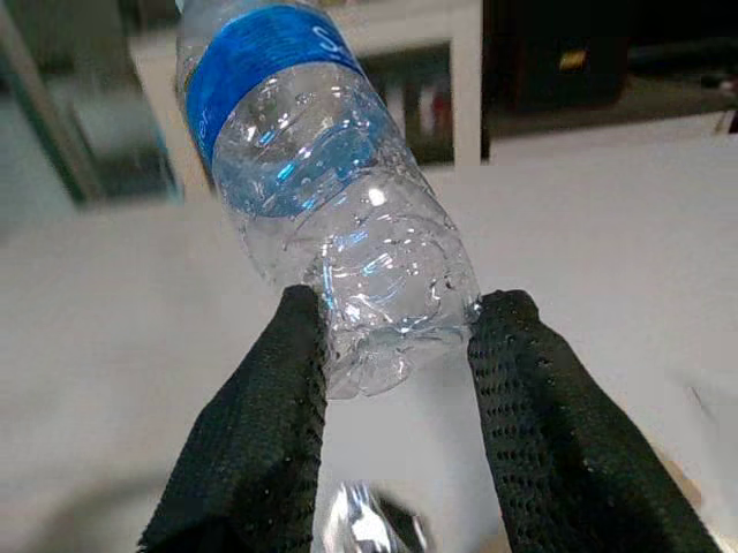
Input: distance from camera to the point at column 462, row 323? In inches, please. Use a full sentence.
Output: In this image, the depth of the point at column 462, row 323 is roughly 3.9 in.
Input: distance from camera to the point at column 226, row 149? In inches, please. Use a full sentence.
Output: In this image, the depth of the point at column 226, row 149 is roughly 4.8 in.
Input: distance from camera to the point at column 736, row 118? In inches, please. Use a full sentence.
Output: In this image, the depth of the point at column 736, row 118 is roughly 36.3 in.
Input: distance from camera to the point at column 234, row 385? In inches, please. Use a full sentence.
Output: In this image, the depth of the point at column 234, row 385 is roughly 2.7 in.
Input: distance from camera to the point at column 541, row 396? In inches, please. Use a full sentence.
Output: In this image, the depth of the point at column 541, row 396 is roughly 2.7 in.
